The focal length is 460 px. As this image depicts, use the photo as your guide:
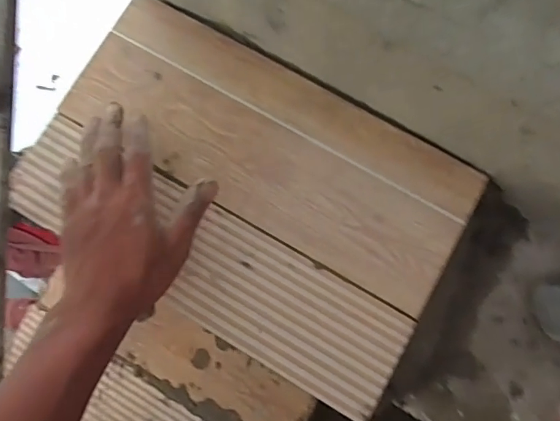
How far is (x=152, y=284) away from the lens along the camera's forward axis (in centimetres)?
35.3

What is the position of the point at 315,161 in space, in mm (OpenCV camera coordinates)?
(33, -47, 435)

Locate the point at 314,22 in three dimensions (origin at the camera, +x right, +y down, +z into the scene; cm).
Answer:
(2.6, -14.5, 34.9)

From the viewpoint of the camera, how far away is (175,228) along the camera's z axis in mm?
367

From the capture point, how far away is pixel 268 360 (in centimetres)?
42.4

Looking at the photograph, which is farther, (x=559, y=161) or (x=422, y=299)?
(x=422, y=299)

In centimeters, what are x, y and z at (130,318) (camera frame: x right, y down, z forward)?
(-11.0, 7.8, 34.0)

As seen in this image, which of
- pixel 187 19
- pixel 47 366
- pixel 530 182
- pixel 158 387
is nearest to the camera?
pixel 47 366

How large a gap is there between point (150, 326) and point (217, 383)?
0.391 ft

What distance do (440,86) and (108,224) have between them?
270 millimetres

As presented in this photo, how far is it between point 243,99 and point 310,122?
0.226ft

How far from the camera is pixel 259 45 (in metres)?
0.44

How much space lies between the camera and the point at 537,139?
13.41 inches

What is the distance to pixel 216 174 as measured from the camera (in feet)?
1.42

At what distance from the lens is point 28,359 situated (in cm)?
29.8

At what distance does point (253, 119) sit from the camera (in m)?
0.44

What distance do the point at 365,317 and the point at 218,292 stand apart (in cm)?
13.5

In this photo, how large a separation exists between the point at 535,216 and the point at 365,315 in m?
0.21

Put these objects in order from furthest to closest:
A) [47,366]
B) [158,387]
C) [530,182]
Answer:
[158,387] > [530,182] > [47,366]

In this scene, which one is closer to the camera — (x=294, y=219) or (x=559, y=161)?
(x=559, y=161)

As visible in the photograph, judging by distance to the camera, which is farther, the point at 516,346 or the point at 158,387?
the point at 158,387

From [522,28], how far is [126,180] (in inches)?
11.76

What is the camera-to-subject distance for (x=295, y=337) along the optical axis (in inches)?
16.62
